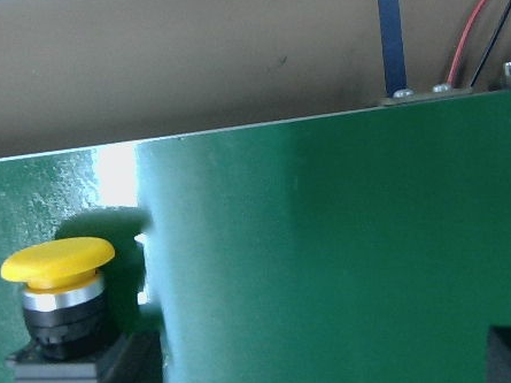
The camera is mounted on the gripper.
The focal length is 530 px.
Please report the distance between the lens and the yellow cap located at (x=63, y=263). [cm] 20.5 cm
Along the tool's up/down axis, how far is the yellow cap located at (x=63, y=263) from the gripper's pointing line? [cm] 0.8 cm up
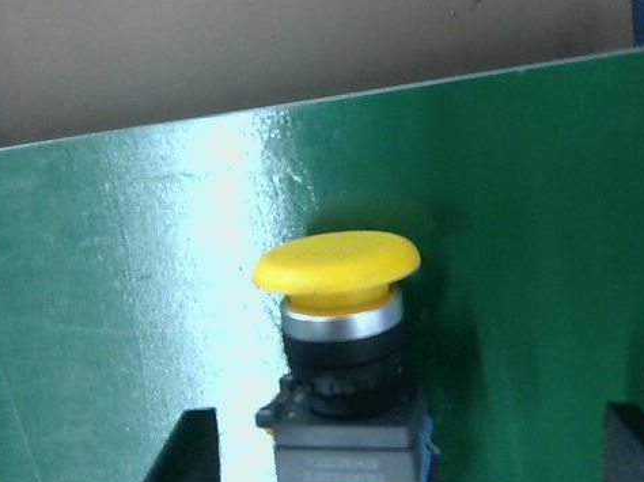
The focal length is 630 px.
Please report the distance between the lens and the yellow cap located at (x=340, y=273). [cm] 14.5 cm
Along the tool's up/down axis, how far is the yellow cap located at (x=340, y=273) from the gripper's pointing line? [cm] 4.1 cm up
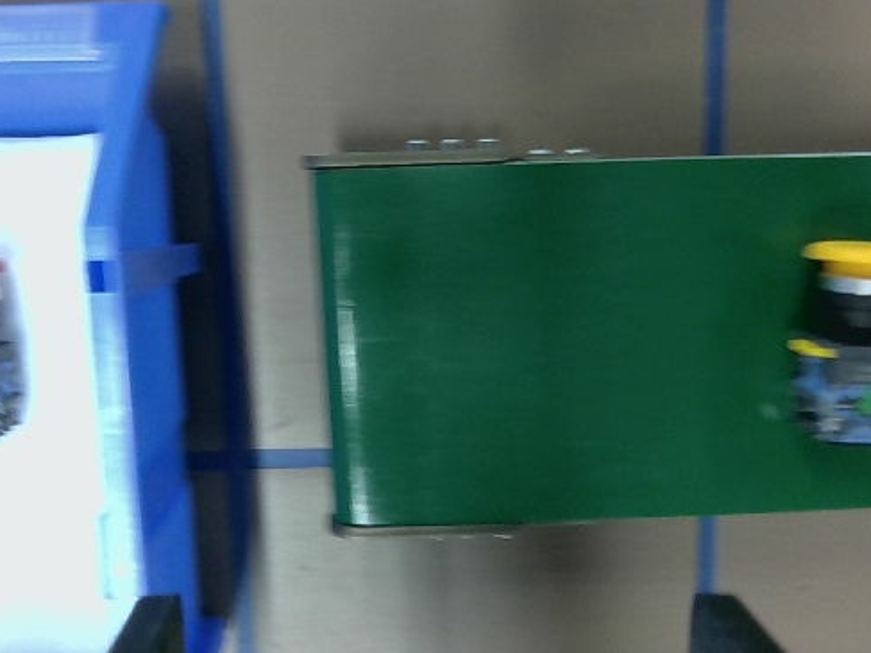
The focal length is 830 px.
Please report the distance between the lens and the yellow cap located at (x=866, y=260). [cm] 33.2 cm
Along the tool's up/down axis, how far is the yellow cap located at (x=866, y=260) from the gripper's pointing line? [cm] 5.9 cm up
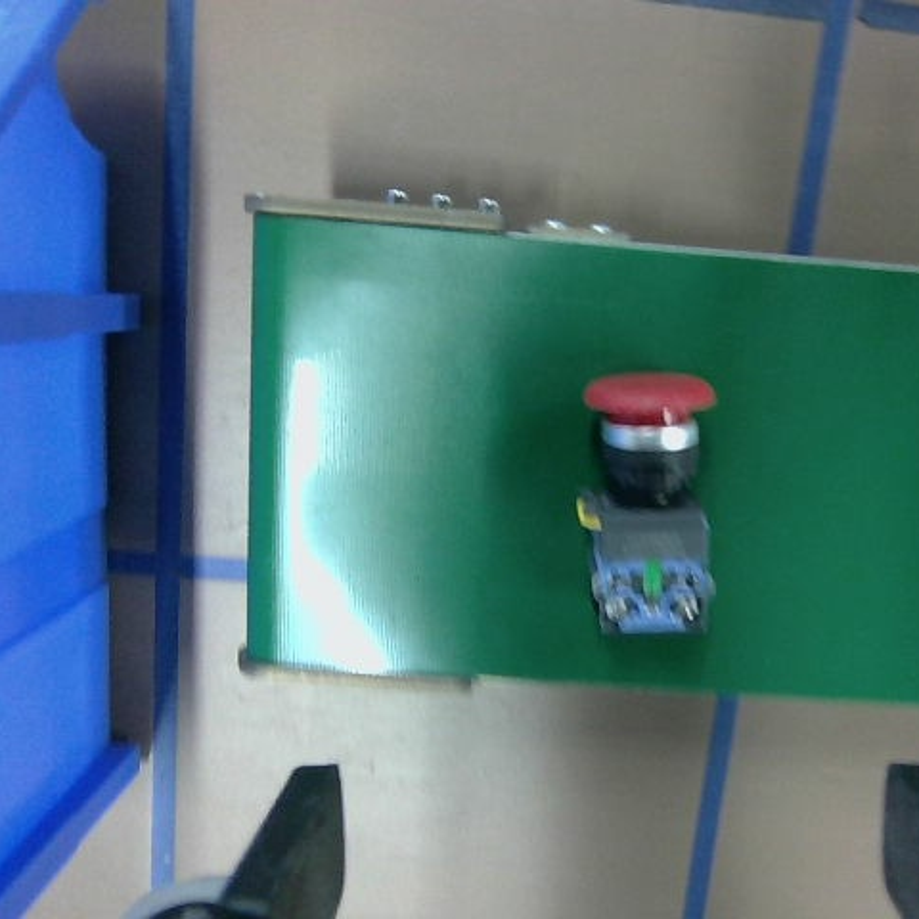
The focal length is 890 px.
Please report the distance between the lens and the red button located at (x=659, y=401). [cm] 27.9 cm
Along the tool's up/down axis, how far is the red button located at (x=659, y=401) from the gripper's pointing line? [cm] 6.3 cm up
